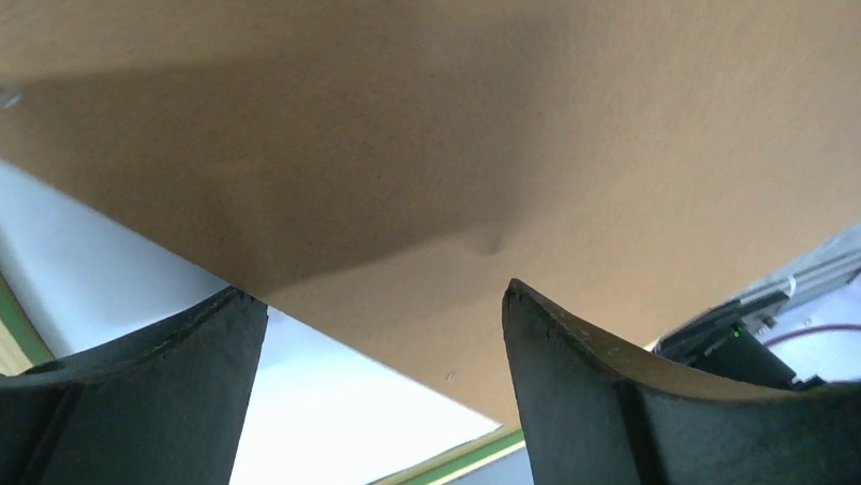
Operator: Gripper pointing at the brown backing board at (388, 138) with under 20 mm of offset from its axis? Reply YES or NO.
Robot: NO.
Operator: What forward distance along the gripper's pointing direction separates the fingertips from the brown backing board at (388, 138)? Reply in plain English.
Robot: The fingertips would draw even with the brown backing board at (388, 138) after a forward move of 14 mm.
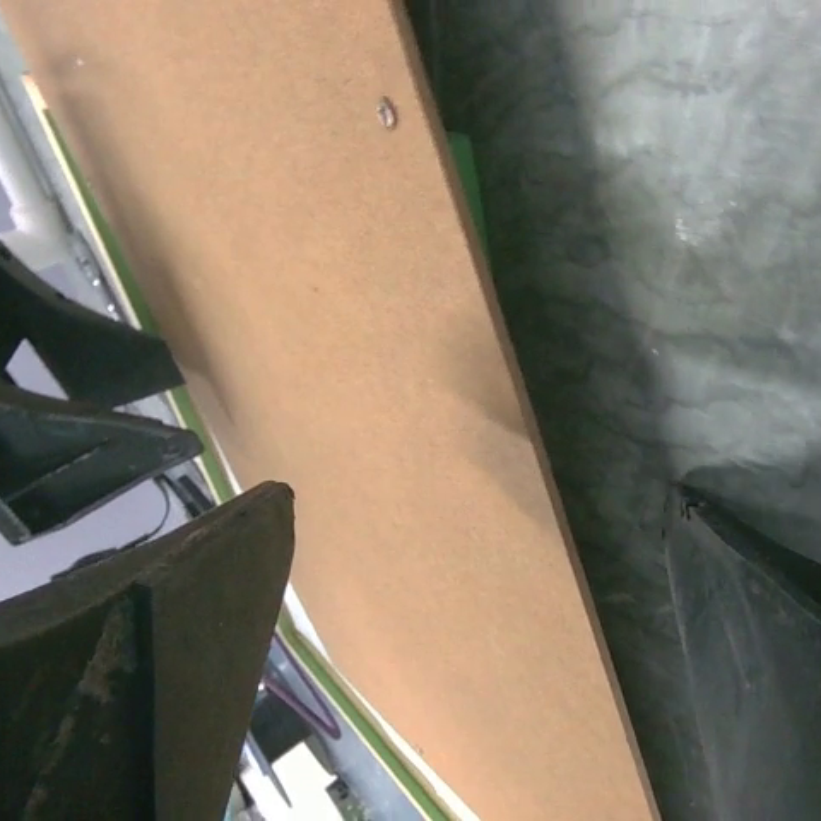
Operator: Gripper pointing at the brown backing board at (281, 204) with under 30 mm of offset from its axis? Reply YES or NO.
Robot: NO.
Operator: What forward distance along the gripper's pointing direction separates the fingertips from the brown backing board? Reply in plain English.
Robot: The fingertips would draw even with the brown backing board after a forward move of 83 mm.
